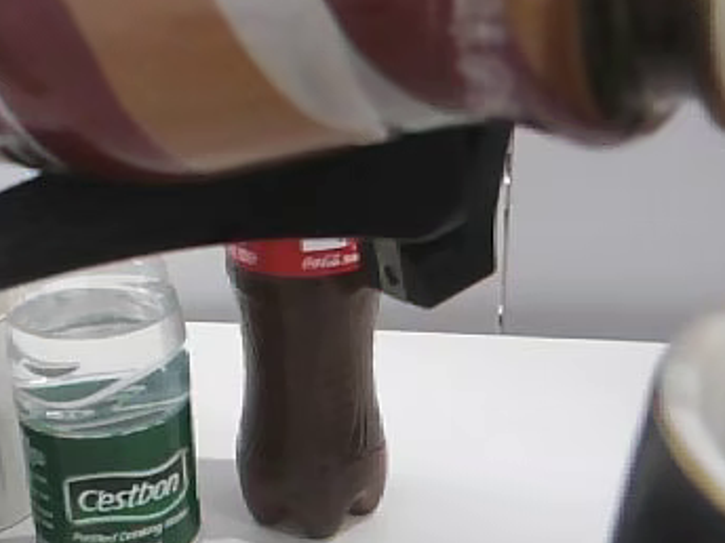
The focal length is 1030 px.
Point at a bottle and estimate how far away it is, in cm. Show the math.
Position in the image: (98, 337)
Opposite edges: (27, 460), (192, 439)
Apparent size = √((192 - 27)² + (460 - 439)²) = 166 px
True size ≈ 5.6 cm
Depth = focal length × true size / apparent size = 1030 × 5.6 / 166 = 34.7 cm
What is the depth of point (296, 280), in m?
0.373
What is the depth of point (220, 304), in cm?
66.0
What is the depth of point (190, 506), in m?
0.371
